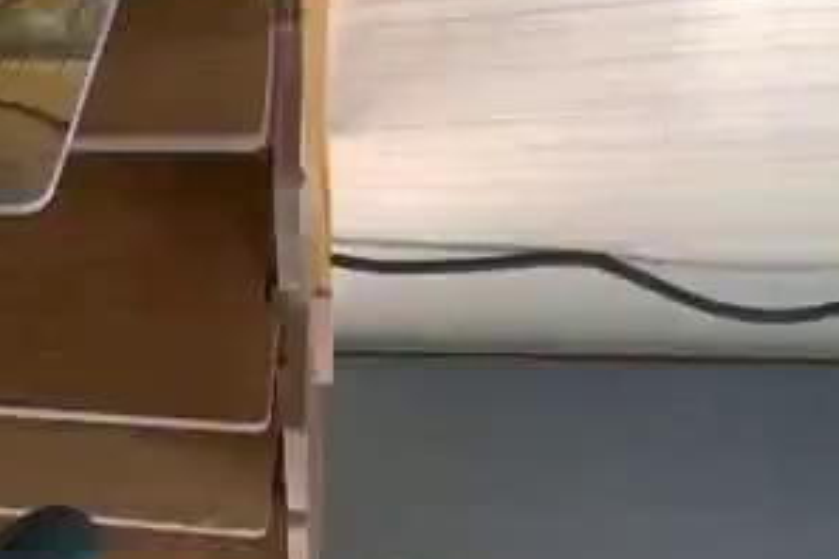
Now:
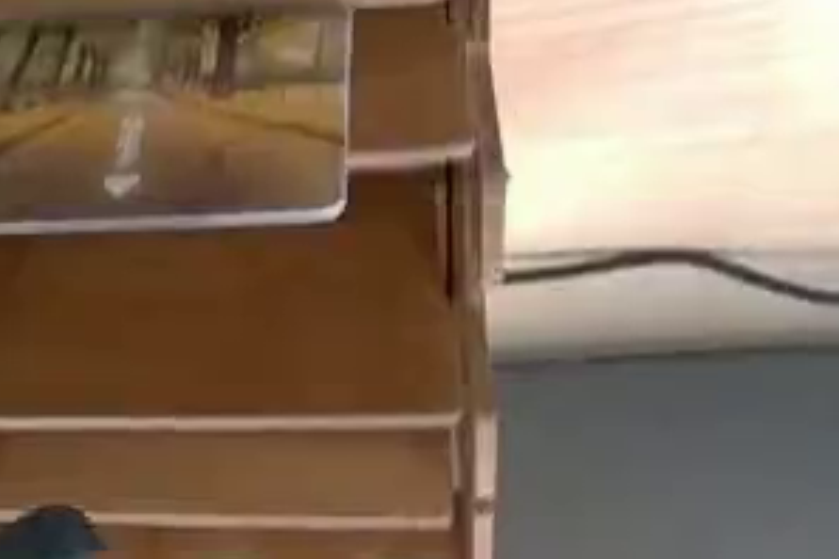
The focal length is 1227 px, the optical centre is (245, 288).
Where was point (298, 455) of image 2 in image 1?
[108, 451]
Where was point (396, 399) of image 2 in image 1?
[198, 402]
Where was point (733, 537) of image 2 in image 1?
[619, 551]
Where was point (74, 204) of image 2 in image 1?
out of view
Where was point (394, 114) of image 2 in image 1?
[177, 97]
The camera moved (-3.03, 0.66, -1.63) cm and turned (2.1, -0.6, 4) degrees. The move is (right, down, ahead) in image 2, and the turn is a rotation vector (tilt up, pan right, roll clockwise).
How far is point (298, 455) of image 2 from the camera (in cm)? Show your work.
Same point in image 1: (108, 451)
Lens distortion: small
With the camera's turn undone = (108, 451) rotated by (-2.1, 0.6, -4) degrees = (134, 506)
Parallax in x = 134 - 298 = -164 px
Pixels from centre = 134 - 245 = -111 px
Depth = (focal length * move right - pixels from centre * move ahead) / parallax = (1227 * (-3.03) - (-111) * (-1.63)) / (-164) = (-3717.81 - 180.93) / (-164) = -3898.74 / (-164) = 23.8 cm
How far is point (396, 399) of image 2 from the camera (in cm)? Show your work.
Same point in image 1: (198, 402)
Lens distortion: small
With the camera's turn undone = (198, 402) rotated by (-2.1, 0.6, -4) degrees = (220, 450)
Parallax in x = 220 - 396 = -176 px
Pixels from centre = 220 - 245 = -25 px
Depth = (focal length * move right - pixels from centre * move ahead) / parallax = (1227 * (-3.03) - (-25) * (-1.63)) / (-176) = (-3717.81 - 40.75) / (-176) = -3758.56 / (-176) = 21.4 cm
